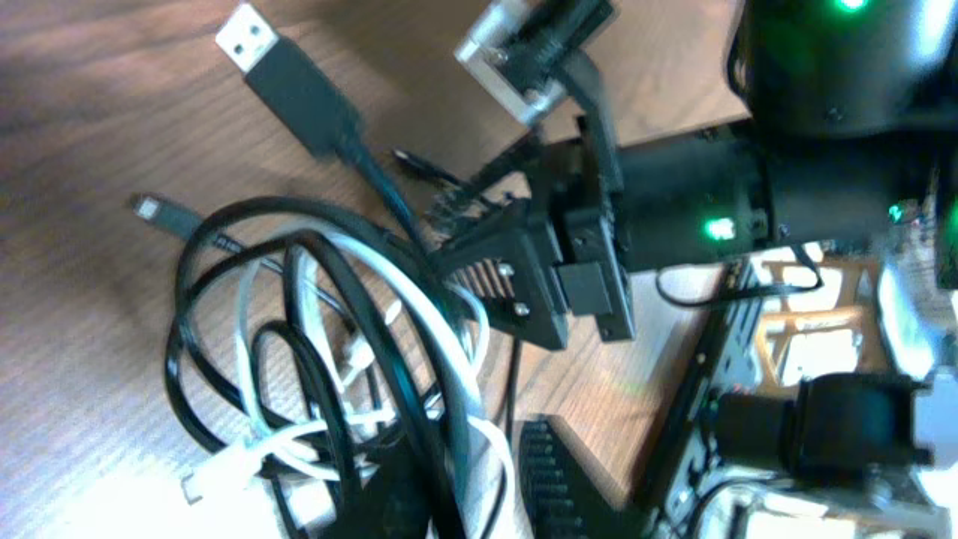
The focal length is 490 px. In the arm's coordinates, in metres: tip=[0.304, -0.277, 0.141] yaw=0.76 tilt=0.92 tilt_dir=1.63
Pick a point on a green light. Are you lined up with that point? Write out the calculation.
Green light: pixel (720, 226)
Spot straight below the gripper: (250, 398)
Gap right in the picture ≈ 0.116 m
Gap up in the picture ≈ 0.067 m
Picture right, in the arm's axes = (cos(yaw), sin(yaw)) = (cos(0.76), sin(0.76)) = (0.725, 0.689)
Picture up, in the arm's axes = (-sin(yaw), cos(yaw)) = (-0.689, 0.725)
Move = gap right × picture right + gap up × picture up = 0.116 × (0.725, 0.689) + 0.067 × (-0.689, 0.725) = (0.038, 0.128) m
Target = tip + move = (0.304, -0.277) + (0.038, 0.128) = (0.342, -0.149) m
Distance to move = √(0.038² + 0.128²) = 0.134 m
Lined up (within 0.02 m)? 0.134 ≥ 0.02, so no
